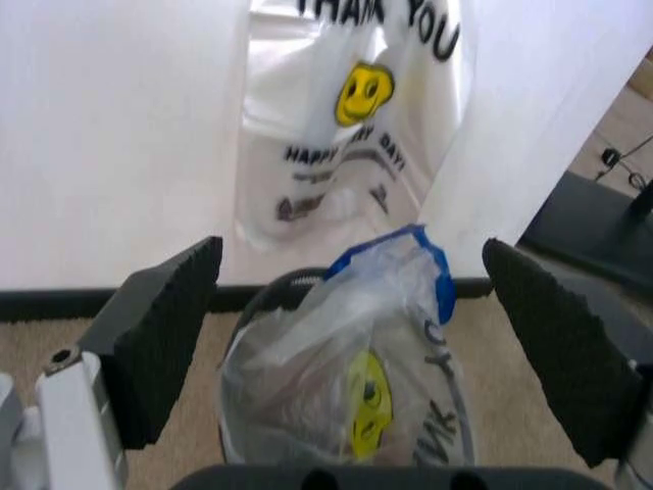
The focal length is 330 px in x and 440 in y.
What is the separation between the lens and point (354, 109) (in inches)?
17.06

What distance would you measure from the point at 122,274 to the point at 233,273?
165 millimetres

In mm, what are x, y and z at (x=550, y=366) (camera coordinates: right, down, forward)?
(63, 25, 92)

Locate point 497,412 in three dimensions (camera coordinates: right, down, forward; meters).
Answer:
(0.346, 0.251, 0.663)

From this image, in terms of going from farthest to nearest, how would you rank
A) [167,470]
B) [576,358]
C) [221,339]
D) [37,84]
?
1. [221,339]
2. [167,470]
3. [37,84]
4. [576,358]

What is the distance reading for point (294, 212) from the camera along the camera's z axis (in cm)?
46.4

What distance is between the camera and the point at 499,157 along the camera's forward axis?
58.8 centimetres

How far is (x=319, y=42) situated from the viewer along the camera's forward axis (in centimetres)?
35.5

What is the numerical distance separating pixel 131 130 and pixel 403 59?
1.110 feet

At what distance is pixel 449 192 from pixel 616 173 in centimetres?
166.6

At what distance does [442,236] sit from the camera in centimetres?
66.9

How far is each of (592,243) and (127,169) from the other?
128.2 centimetres

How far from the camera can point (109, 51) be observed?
13.52 inches

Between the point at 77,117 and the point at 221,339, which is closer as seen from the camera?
the point at 77,117

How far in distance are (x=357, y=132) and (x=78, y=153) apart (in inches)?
13.75

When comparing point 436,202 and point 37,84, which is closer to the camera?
point 37,84

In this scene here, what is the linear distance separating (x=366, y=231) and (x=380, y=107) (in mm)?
179

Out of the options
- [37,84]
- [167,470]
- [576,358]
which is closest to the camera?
[576,358]

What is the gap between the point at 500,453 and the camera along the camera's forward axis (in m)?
0.615

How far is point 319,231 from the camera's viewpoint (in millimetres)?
565

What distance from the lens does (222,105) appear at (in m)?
0.405

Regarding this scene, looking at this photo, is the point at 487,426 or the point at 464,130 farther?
the point at 487,426

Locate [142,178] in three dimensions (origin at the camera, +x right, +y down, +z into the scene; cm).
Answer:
(-23.9, -6.7, 42.9)
